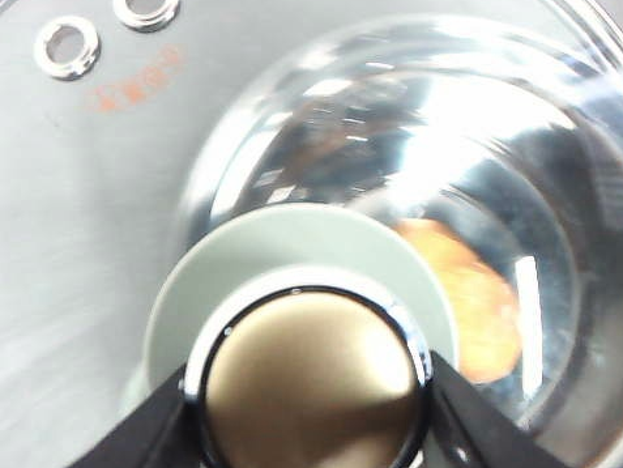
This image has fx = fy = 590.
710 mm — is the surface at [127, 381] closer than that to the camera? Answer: Yes
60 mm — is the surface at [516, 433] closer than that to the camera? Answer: No
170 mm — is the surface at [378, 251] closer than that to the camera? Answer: Yes
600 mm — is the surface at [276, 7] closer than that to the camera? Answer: Yes
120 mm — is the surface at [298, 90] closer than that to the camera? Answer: No
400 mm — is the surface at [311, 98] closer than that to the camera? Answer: Yes
